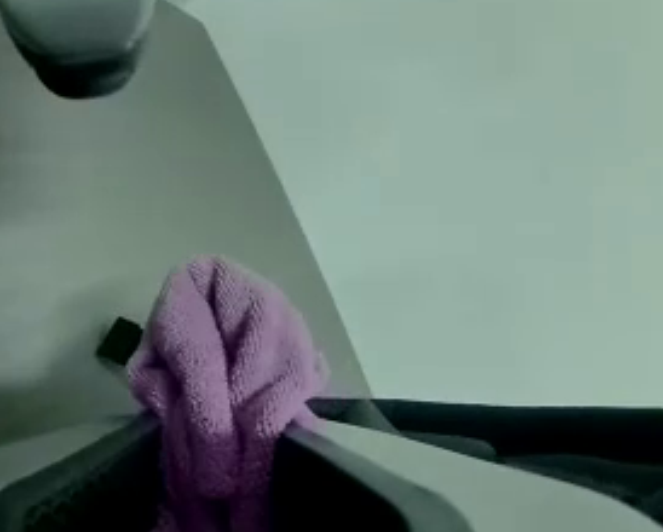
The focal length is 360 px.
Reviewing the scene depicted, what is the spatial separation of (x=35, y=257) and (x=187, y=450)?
5.75 inches

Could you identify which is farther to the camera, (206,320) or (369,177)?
(369,177)

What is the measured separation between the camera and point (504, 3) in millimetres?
477

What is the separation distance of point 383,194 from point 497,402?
414mm

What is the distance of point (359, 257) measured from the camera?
61.9 cm

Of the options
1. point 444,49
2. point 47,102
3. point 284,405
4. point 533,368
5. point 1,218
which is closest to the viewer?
point 284,405

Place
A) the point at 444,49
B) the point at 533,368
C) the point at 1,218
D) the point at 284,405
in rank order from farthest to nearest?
the point at 533,368 > the point at 444,49 > the point at 1,218 > the point at 284,405

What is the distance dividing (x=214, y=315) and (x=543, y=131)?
590 millimetres

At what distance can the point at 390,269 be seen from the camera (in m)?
0.62

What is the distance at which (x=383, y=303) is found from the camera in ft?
2.08

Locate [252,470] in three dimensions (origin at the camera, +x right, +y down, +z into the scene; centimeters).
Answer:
(-1.8, 5.3, 8.7)

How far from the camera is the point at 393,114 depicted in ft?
1.80

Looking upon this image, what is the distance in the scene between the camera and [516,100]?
51.6cm

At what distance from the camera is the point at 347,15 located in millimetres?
512

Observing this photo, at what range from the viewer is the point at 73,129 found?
0.20 m

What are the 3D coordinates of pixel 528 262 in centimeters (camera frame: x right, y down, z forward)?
(31.1, -0.3, 58.0)

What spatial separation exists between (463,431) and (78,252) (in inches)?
9.91

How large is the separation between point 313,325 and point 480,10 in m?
0.52

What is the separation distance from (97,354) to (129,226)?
0.10 metres

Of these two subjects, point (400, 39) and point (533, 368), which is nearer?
point (400, 39)

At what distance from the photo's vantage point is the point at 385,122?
55.4 centimetres

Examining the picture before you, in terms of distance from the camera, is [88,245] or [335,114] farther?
[335,114]

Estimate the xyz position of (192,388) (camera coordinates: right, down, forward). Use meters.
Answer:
(-0.035, 0.033, 0.090)
